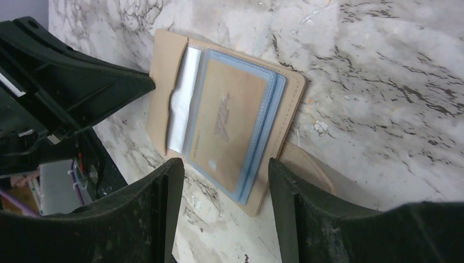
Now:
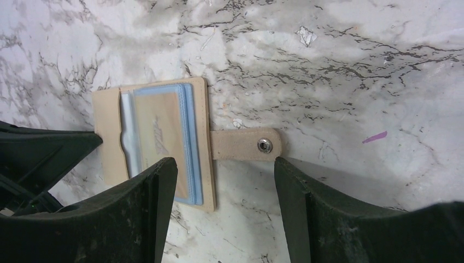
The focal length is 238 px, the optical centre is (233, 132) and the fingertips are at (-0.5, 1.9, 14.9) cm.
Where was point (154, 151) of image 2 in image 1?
[212, 129]
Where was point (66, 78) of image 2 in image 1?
[125, 10]
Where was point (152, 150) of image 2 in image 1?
[209, 127]
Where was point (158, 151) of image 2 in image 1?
[217, 132]
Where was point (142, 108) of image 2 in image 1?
[213, 76]
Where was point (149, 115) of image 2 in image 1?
[220, 88]
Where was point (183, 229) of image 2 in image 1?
[215, 209]
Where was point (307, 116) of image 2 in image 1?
[425, 153]
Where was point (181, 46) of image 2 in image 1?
[275, 11]
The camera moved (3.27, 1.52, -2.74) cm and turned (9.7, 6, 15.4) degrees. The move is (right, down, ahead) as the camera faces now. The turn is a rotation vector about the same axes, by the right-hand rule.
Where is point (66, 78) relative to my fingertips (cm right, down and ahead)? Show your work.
In image 1: (125, 10)
Lens distortion: small, but the shift is too small to rely on once the turn is undone
Depth ~ 29.2 cm
Right of the camera ~ -20.7 cm
Down from the camera ~ -6.7 cm
From the fingertips = (right, down, depth) - fingertips = (-20.7, -6.7, 29.2) - (-0.5, 1.9, 14.9) = (-20.2, -8.6, 14.3) cm
Between the fingers? no
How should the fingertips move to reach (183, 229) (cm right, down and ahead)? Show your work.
In image 1: (215, 209)
Lens distortion: small
Corrected for the turn = (215, 209) rotated by (-9.7, -6, -15.4) degrees = (216, 263)
Parallax in y = 263 - 229 = 34 px
Pixels from centre = 263 - 132 = 131 px
Depth = (focal length * move down - pixels from centre * move ahead) / parallax = (238 * 1.52 - 131 * (-2.74)) / 34 = (361.76 - (-358.94)) / 34 = 720.7 / 34 = 21.2 cm
Right of the camera = (x - centre x) * depth / focal length = (183 - 233) * 21.2 / 238 = -4.5 cm
Down from the camera = (y - centre y) * depth / focal length = (229 - 132) * 21.2 / 238 = 8.6 cm
From the fingertips = (right, down, depth) - fingertips = (-4.5, 8.6, 21.2) - (-0.5, 1.9, 14.9) = (-4.0, 6.7, 6.3) cm
Between the fingers? no
